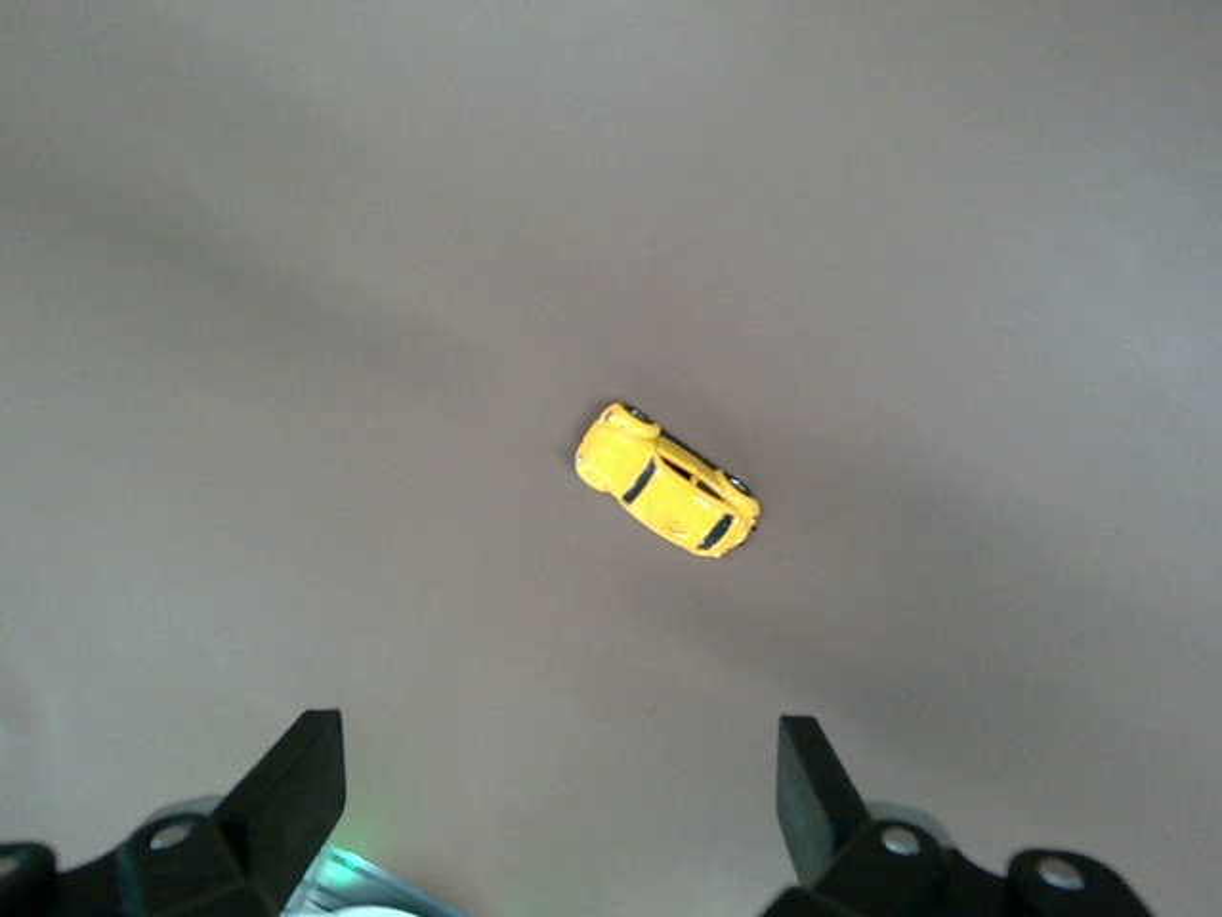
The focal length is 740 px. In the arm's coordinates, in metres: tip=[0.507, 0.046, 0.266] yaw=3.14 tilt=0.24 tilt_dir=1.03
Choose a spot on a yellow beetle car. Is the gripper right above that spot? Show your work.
Yellow beetle car: pixel (631, 459)
Spot straight below the gripper: (647, 427)
Gap right in the image ≈ -0.008 m
Gap up in the image ≈ -0.015 m
Image right, in the arm's axes = (cos(yaw), sin(yaw)) = (cos(3.14), sin(3.14)) = (-1.000, 0.002)
Image up, in the arm's axes = (-sin(yaw), cos(yaw)) = (-0.002, -1.000)
Move = gap right · image right + gap up · image up = -0.008 · (-1.000, 0.002) + (-0.015) · (-0.002, -1.000) = (0.008, 0.015) m
New position = tip + move = (0.507, 0.046) + (0.008, 0.015) = (0.515, 0.061) m
Distance to move = √(0.008² + 0.015²) = 0.017 m
Lined up (within 0.02 m)? 0.017 < 0.02, so yes
